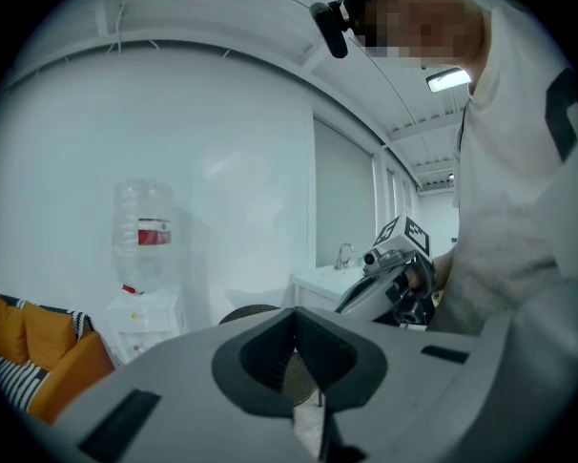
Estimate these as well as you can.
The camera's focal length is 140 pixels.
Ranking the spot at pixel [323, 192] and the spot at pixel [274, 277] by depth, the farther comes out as the spot at pixel [323, 192].
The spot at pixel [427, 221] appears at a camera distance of 3.69 meters.
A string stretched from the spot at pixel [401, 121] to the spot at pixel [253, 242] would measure 2.98 meters.
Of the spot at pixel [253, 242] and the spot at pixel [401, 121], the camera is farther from the spot at pixel [401, 121].
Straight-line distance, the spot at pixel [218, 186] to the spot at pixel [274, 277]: 0.72 meters.
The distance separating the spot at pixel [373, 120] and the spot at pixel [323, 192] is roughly 1.72 meters.
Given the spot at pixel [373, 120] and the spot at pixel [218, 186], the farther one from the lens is the spot at pixel [373, 120].
